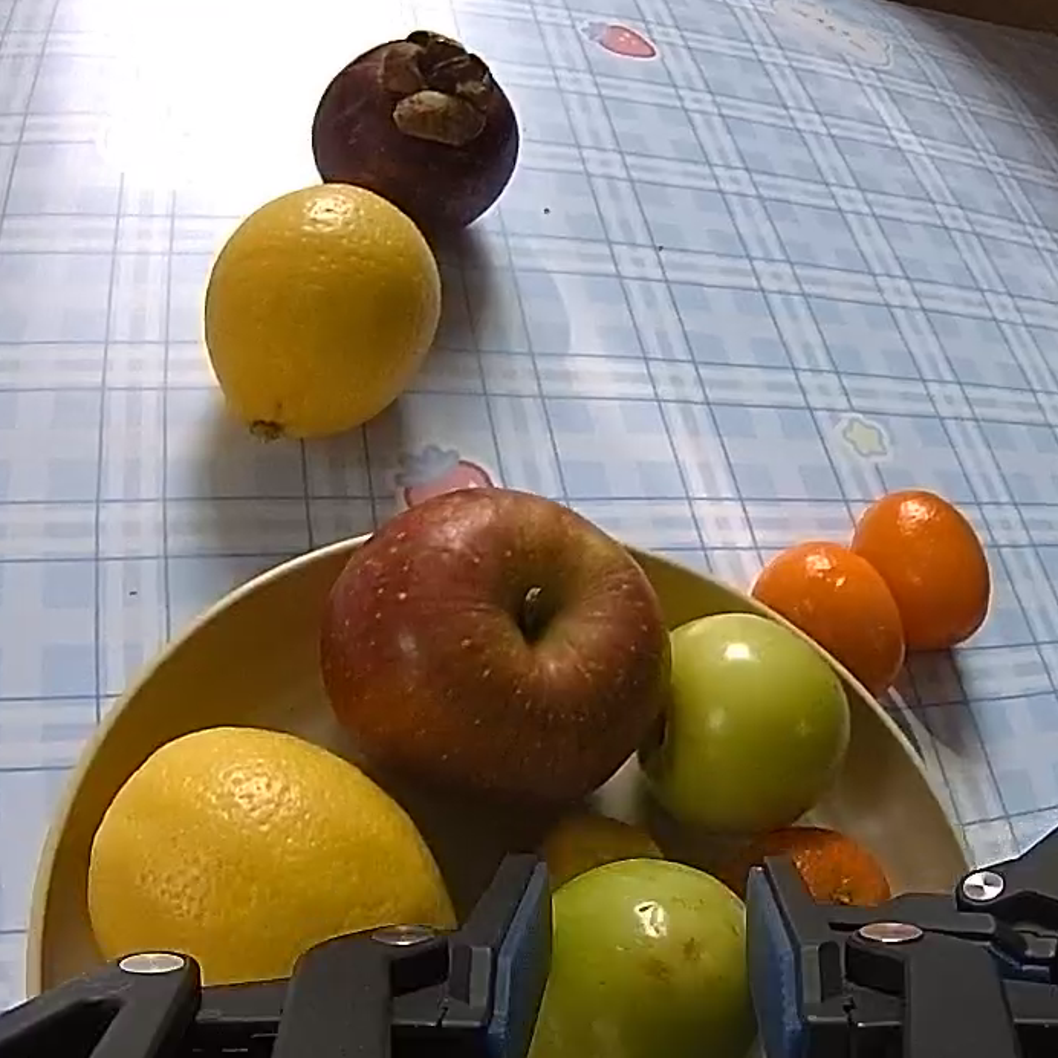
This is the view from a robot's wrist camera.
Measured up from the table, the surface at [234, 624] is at 2.5 cm.
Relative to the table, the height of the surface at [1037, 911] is 8.8 cm.
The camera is 22.7 cm above the table.
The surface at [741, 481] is 0.0 cm above the table.
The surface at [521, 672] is 5.7 cm above the table.
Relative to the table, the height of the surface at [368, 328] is 4.3 cm.
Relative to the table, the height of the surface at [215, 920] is 5.4 cm.
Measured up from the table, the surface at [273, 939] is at 5.4 cm.
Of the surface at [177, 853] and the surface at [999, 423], the surface at [177, 853] is higher.
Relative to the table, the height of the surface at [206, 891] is 5.5 cm.
